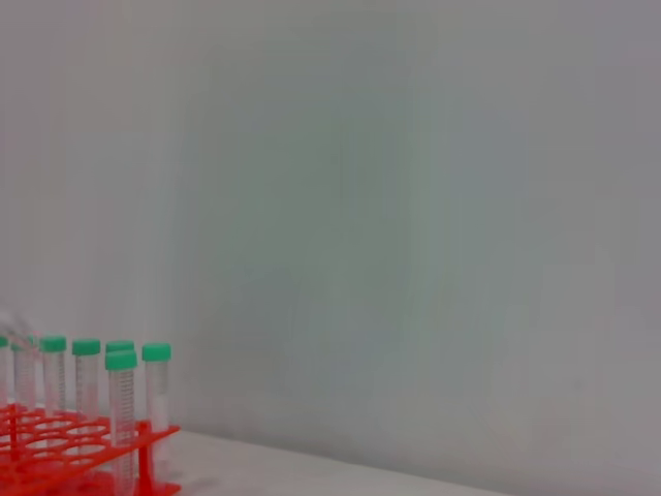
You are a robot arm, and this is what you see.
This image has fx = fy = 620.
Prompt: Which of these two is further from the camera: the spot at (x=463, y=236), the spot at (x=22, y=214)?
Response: I think the spot at (x=22, y=214).

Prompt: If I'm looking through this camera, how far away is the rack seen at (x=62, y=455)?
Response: Estimated at 47.8 cm.

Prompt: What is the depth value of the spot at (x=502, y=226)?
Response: The camera is 52.6 cm from the spot at (x=502, y=226).

